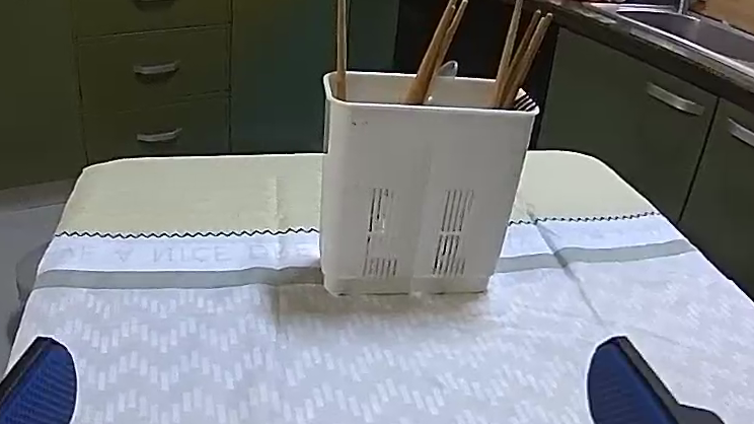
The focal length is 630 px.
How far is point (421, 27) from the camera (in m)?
1.65
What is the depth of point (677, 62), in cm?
95.6
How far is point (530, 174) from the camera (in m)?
0.67
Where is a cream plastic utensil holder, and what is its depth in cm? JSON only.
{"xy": [417, 196], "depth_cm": 42.7}
